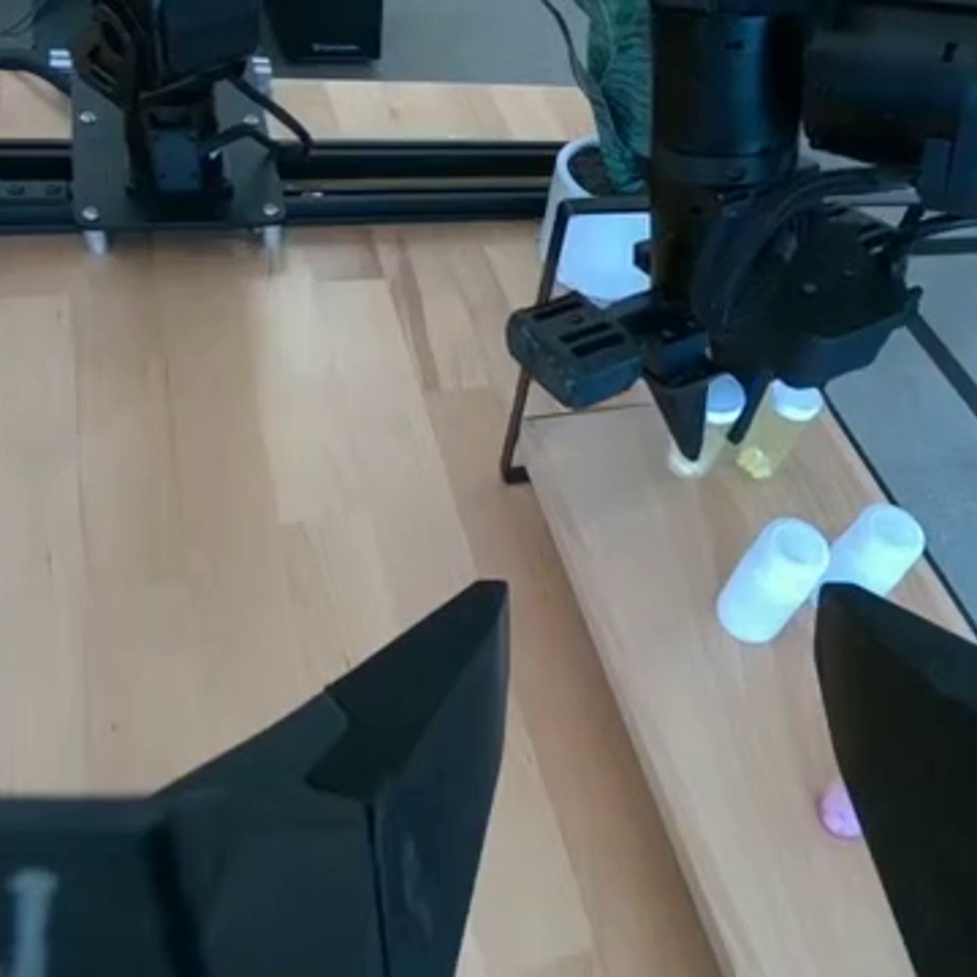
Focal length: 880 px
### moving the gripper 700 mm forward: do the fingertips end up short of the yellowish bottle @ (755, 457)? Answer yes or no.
no

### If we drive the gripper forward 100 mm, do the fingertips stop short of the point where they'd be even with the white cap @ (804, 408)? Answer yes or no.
yes

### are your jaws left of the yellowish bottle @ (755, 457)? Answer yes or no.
yes

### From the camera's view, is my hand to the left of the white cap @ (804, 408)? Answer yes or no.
yes

